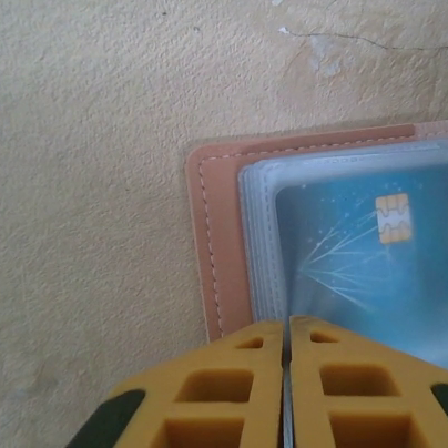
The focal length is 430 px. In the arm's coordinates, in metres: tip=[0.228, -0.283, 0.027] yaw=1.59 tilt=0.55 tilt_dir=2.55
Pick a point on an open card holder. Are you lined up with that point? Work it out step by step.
Open card holder: at (216, 248)
Where the gripper would land: (267, 319)
Offset right in the picture: about -0.013 m
Offset up in the picture: about 0.017 m
Picture right, in the arm's axes = (cos(yaw), sin(yaw)) = (cos(1.59), sin(1.59)) = (-0.019, 1.000)
Picture up, in the arm's axes = (-sin(yaw), cos(yaw)) = (-1.000, -0.019)
Move = offset right * picture right + offset up * picture up = -0.013 * (-0.019, 1.000) + 0.017 * (-1.000, -0.019) = (-0.017, -0.013) m
New position = tip + move = (0.228, -0.283) + (-0.017, -0.013) = (0.211, -0.296) m
Length of the move = sqrt((-0.017)^2 + (-0.013)^2) = 0.021 m
Lined up (within 0.02 m)? 0.021 >= 0.02, so no
